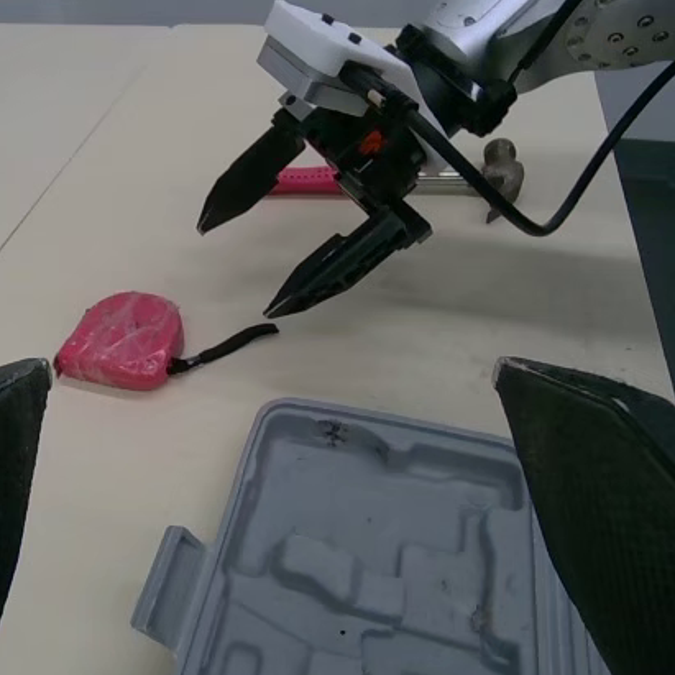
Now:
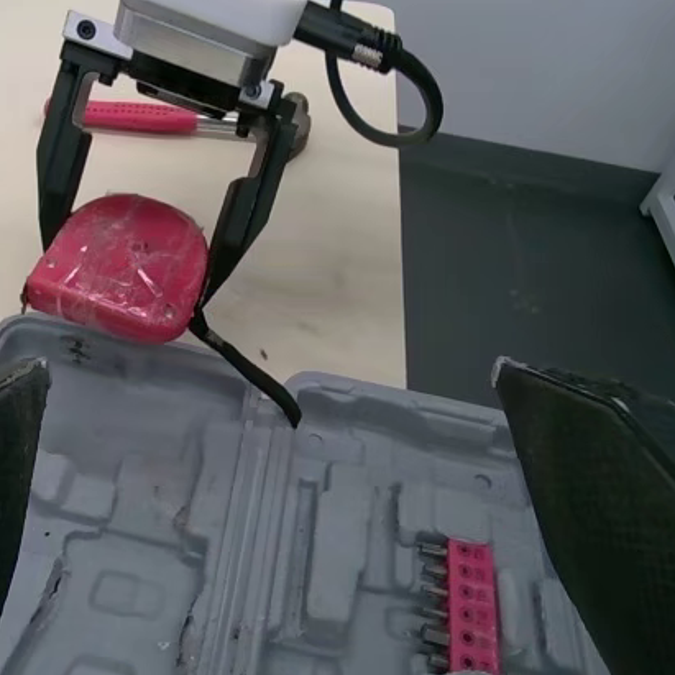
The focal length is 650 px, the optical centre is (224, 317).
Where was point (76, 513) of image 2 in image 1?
[370, 611]
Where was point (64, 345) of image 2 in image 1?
[320, 429]
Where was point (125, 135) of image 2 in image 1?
[323, 199]
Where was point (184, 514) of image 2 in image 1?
[483, 615]
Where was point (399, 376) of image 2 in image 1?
out of view
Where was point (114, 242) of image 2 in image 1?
moved
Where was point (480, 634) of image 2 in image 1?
out of view
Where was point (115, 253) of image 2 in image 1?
moved
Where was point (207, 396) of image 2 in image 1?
[477, 481]
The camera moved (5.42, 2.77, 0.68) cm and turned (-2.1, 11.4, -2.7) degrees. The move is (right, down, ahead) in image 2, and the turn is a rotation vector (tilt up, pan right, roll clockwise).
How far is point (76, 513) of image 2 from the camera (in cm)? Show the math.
Match in image 1: (370, 611)
Lens distortion: small
With the camera's turn undone = (370, 611) rotated by (2.1, -11.4, 2.7) degrees = (224, 580)
Shift in x = 224 - 76 = 148 px
Pixels from centre = 224 - 224 = 0 px
Depth = (focal length × move right - pixels from centre × move ahead) / shift = (650 × 5.42 - 0 × 0.68) / 148 = (3523 - 0) / 148 = 3523 / 148 = 23.8 cm
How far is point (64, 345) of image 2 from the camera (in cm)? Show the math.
Match in image 1: (320, 429)
Lens distortion: small
With the camera's turn undone = (320, 429) rotated by (2.1, -11.4, 2.7) degrees = (185, 405)
Shift in x = 185 - 64 = 121 px
Pixels from centre = 185 - 224 = -39 px
Depth = (focal length × move right - pixels from centre × move ahead) / shift = (650 × 5.42 - (-39) × 0.68) / 121 = (3523 - (-26.52)) / 121 = 3549.52 / 121 = 29.3 cm
